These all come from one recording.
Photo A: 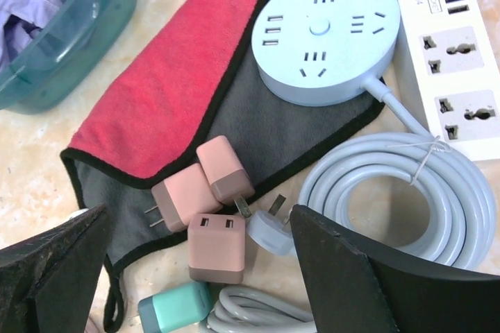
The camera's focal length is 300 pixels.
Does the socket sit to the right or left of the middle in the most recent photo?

Right

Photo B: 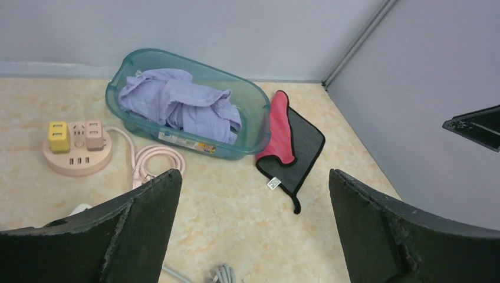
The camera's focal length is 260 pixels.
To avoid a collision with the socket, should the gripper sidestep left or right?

Right

